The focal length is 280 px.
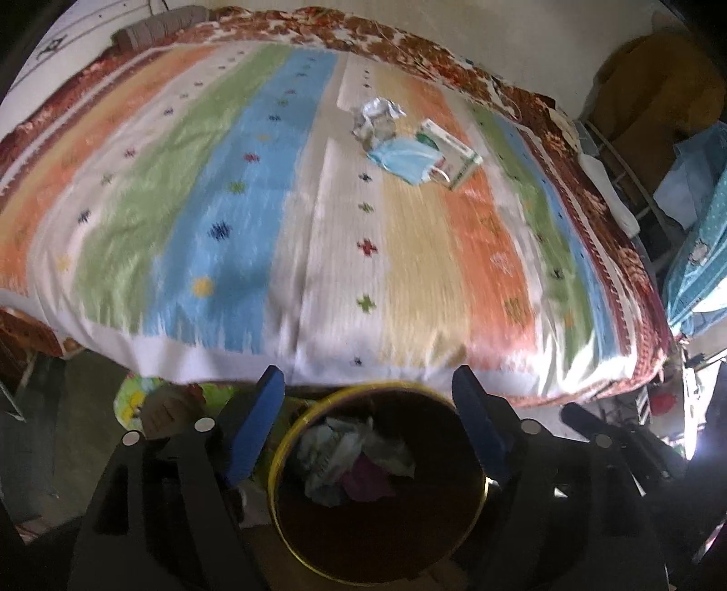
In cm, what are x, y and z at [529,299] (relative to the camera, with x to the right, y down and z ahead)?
(22.3, -0.2, 34.0)

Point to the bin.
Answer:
[291,458]

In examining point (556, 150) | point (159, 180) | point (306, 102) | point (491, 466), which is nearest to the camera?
point (491, 466)

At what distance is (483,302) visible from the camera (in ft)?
0.985

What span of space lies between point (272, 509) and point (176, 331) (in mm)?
185

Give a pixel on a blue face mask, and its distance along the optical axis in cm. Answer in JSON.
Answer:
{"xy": [407, 159], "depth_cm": 33.9}

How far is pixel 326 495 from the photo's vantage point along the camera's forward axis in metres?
0.389

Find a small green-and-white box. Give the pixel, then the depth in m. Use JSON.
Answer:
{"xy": [450, 152], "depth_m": 0.341}

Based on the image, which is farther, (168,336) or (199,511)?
(168,336)

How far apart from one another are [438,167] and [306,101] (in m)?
0.259

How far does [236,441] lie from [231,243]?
20.8 centimetres

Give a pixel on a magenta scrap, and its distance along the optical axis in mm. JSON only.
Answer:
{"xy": [366, 483], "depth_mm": 394}

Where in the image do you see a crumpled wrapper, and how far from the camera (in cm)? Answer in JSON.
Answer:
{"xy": [377, 120], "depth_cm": 33.2}

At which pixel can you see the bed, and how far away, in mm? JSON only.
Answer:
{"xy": [227, 227], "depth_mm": 239}

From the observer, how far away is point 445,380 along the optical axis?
0.957ft

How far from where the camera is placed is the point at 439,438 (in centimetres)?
34.0

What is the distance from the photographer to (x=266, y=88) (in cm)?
38.1

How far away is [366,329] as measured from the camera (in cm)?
24.6

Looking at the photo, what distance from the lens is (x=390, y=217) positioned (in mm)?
307

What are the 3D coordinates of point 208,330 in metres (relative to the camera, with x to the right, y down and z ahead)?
(-0.133, 0.025, 0.206)

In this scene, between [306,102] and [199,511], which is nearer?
[199,511]

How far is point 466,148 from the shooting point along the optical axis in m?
0.336

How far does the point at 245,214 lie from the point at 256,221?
0.016 m
